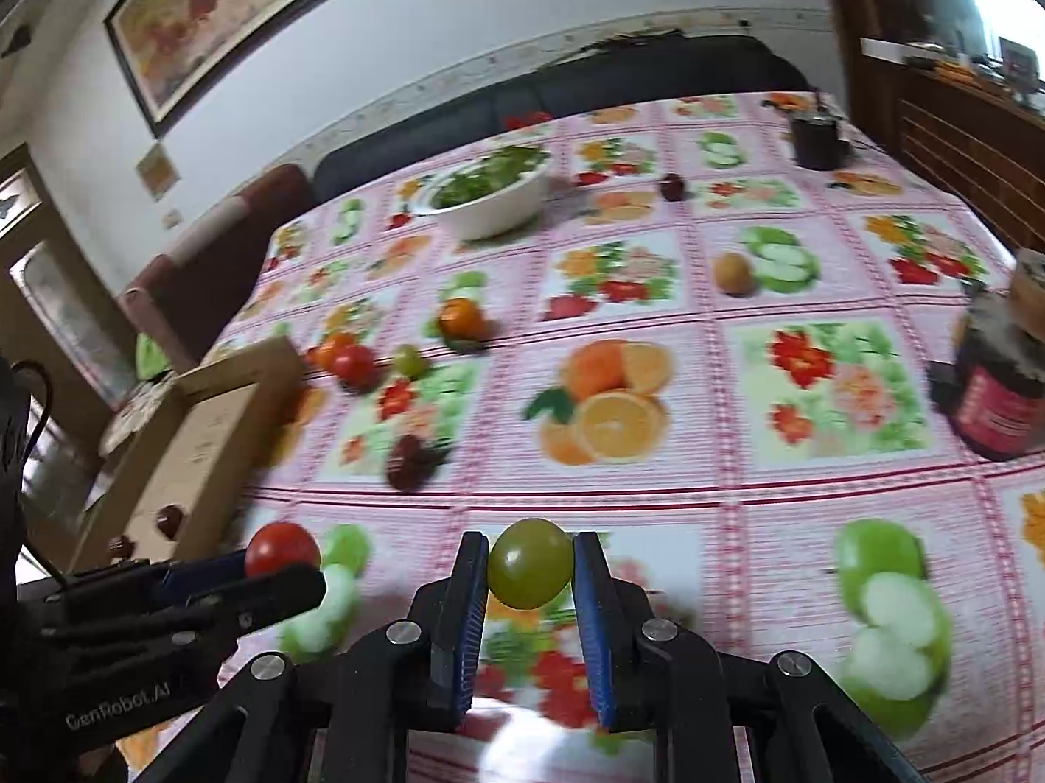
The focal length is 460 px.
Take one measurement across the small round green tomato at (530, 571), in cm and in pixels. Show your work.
True span ≈ 2.5 cm
Opposite edges: (530, 518), (530, 611)
Apparent span = 611 − 518 = 93 px
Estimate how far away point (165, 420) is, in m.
0.38
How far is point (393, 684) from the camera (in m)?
0.06
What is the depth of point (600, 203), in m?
0.40
